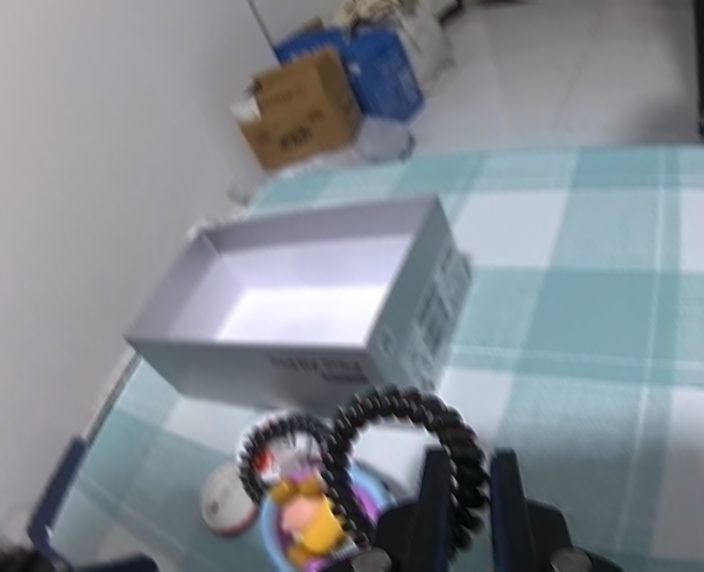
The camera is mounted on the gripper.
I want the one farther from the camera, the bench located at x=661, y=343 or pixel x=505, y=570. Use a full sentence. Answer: Of the bench located at x=661, y=343 and pixel x=505, y=570, the more remote from the camera is the bench located at x=661, y=343.
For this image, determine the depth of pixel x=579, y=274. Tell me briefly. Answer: In this image, the depth of pixel x=579, y=274 is roughly 241mm.
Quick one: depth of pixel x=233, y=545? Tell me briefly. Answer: From the lens, pixel x=233, y=545 is about 218mm away.
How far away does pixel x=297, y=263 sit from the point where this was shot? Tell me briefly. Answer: The camera is separated from pixel x=297, y=263 by 320mm.
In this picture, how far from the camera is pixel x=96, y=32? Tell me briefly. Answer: Along the camera's viewing axis, pixel x=96, y=32 is 920mm out.
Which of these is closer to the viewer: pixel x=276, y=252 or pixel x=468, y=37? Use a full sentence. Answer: Checking pixel x=276, y=252 against pixel x=468, y=37, the one with less depth is pixel x=276, y=252.
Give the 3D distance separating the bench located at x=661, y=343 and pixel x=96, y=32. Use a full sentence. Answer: The distance from the bench located at x=661, y=343 to pixel x=96, y=32 is 1209mm.
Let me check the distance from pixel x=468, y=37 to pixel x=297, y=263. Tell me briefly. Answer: From pixel x=468, y=37 to pixel x=297, y=263 it is 1989mm.
